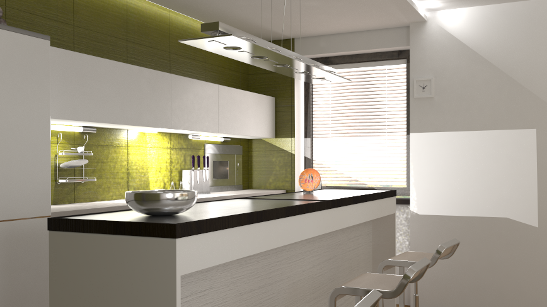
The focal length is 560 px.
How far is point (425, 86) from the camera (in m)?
5.13
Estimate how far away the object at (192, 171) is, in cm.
489.2
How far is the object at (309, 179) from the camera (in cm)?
432.9
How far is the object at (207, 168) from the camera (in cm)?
509.1
